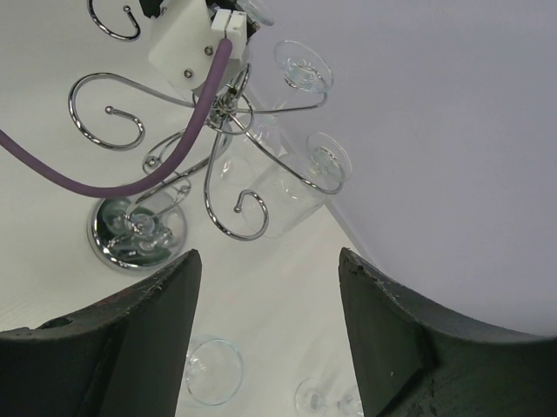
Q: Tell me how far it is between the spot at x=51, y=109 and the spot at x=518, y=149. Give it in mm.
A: about 726 mm
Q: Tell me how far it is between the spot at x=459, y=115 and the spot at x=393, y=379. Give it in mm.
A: about 567 mm
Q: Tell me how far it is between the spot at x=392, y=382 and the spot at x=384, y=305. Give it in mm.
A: about 18 mm
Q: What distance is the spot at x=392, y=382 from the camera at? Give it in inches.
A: about 3.2 in
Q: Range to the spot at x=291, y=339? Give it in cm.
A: about 61.4 cm
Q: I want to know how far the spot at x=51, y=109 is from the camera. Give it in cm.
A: about 53.0 cm
